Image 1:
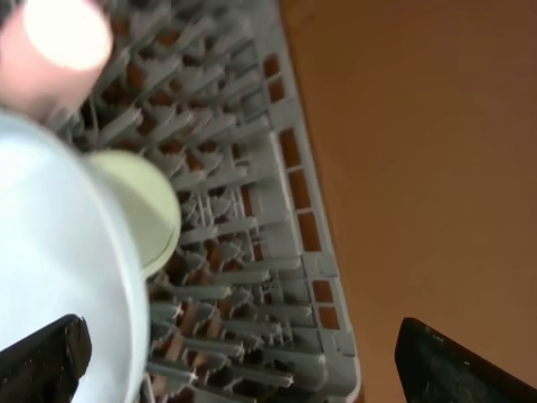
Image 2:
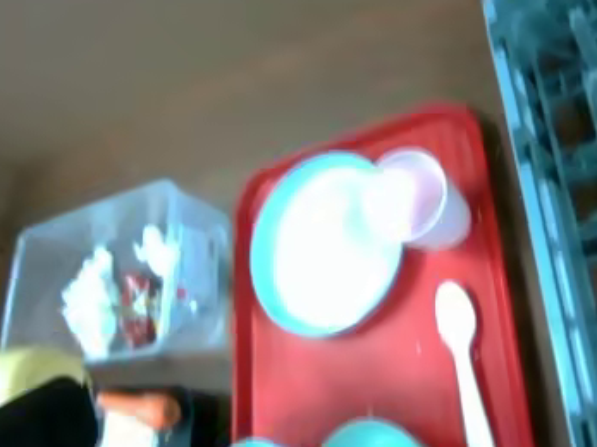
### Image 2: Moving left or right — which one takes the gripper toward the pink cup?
right

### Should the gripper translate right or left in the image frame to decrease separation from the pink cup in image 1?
left

